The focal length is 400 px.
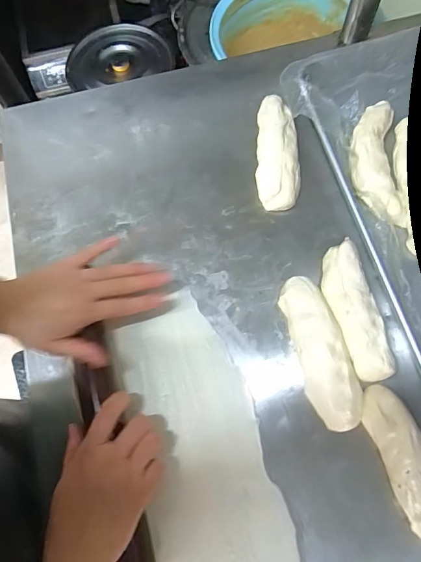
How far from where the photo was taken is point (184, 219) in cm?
49.9

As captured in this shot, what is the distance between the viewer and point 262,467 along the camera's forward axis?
1.339ft

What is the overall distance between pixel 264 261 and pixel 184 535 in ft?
0.98

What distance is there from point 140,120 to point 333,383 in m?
0.43

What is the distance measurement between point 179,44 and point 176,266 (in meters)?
0.90

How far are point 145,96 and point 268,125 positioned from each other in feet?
0.61

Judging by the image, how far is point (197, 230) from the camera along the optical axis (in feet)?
1.62

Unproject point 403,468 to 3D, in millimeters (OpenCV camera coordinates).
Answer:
(184, 179, 384)

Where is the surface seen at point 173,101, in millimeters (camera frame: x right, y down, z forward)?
(-53, -258, 579)

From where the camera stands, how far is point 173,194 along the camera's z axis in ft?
1.73

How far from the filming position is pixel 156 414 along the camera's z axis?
42.5 cm

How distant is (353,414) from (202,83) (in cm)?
47.9

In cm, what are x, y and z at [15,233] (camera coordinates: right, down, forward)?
(-24.4, -6.0, 50.0)

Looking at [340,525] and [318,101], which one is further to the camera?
[318,101]

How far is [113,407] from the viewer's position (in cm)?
38.2

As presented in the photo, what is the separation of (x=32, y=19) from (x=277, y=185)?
4.212ft

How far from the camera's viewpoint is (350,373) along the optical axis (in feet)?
1.36

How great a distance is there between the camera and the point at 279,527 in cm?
39.0

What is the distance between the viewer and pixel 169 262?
0.48 meters

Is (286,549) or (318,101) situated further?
(318,101)

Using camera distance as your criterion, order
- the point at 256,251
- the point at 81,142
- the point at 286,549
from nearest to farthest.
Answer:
1. the point at 286,549
2. the point at 256,251
3. the point at 81,142

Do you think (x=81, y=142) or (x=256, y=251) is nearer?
(x=256, y=251)

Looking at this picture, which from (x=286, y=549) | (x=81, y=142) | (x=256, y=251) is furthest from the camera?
(x=81, y=142)
